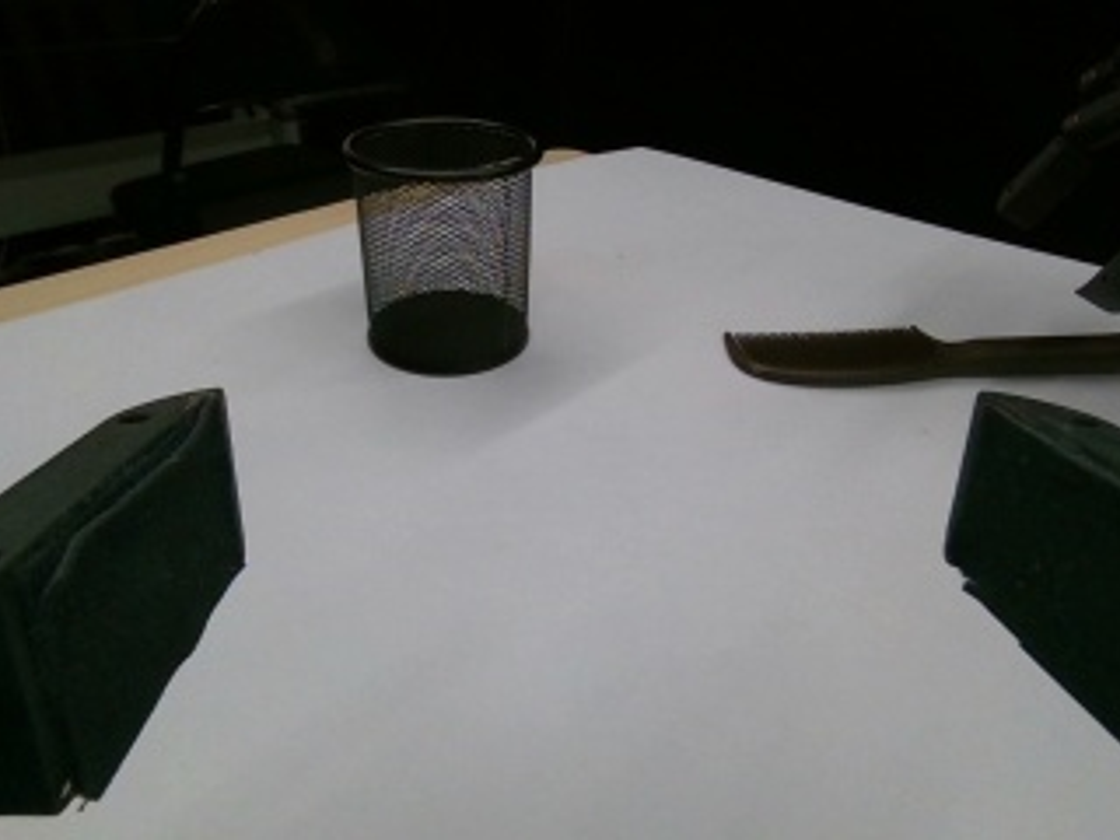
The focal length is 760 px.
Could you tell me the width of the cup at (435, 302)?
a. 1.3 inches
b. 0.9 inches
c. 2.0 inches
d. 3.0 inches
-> d
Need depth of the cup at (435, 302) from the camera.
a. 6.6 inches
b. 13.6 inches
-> b
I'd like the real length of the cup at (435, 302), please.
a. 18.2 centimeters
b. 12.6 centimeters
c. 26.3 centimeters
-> b
